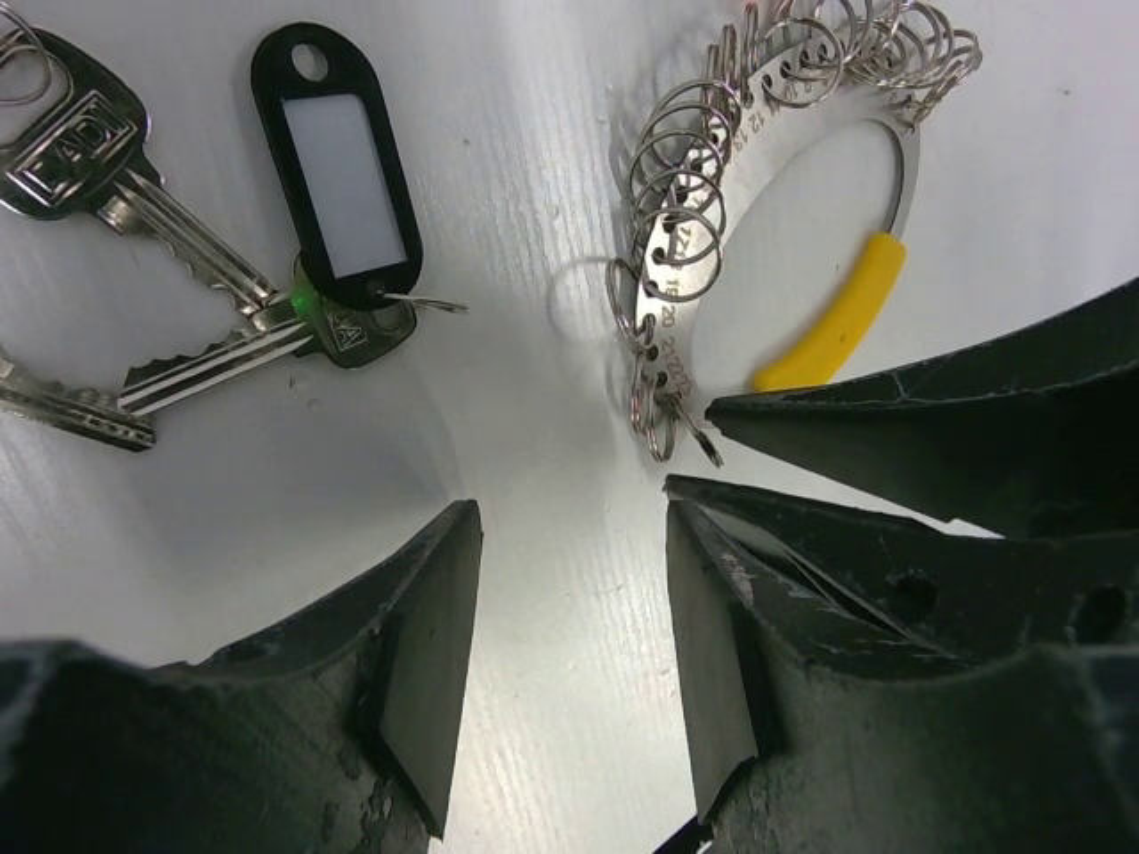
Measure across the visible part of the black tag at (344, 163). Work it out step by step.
Actual size ≈ 2.1 cm
Endpoints: (282, 182), (395, 149)
Size in pixels = √((395 - 282)² + (182 - 149)²) = 118 px
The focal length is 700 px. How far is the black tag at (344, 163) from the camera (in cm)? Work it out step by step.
Distance = focal length × actual size / size in pixels = 700 × 2.1 / 118 = 12.5 cm
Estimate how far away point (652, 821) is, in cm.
22.8
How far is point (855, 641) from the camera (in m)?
0.08
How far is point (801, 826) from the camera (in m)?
0.07
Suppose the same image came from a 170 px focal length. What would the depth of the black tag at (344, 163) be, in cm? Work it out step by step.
Distance = focal length × actual size / size in pixels = 170 × 2.1 / 118 = 3.0 cm
